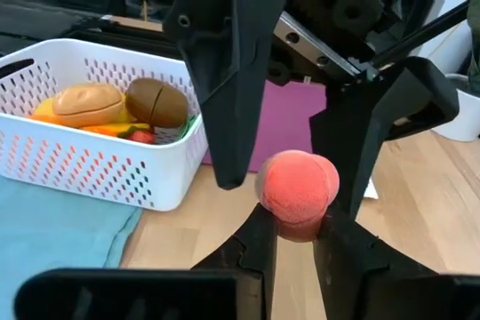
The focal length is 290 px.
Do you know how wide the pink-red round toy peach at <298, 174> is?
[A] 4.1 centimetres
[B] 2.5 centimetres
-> B
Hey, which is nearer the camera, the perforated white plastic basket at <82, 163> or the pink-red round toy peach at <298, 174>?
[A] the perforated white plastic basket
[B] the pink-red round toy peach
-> B
